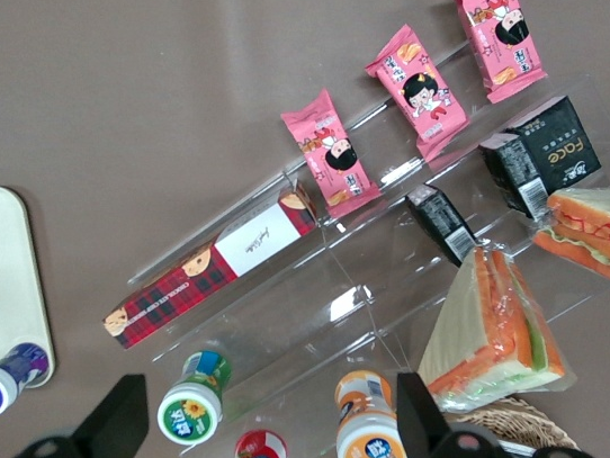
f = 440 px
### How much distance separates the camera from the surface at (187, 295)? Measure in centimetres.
42.6 cm

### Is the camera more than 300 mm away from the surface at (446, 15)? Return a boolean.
true

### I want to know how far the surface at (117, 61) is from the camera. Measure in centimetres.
48.9 cm

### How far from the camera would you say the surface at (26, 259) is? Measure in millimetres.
537 mm

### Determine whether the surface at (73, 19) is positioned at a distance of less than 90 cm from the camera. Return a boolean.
true

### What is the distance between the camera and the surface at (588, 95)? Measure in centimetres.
48.6 cm

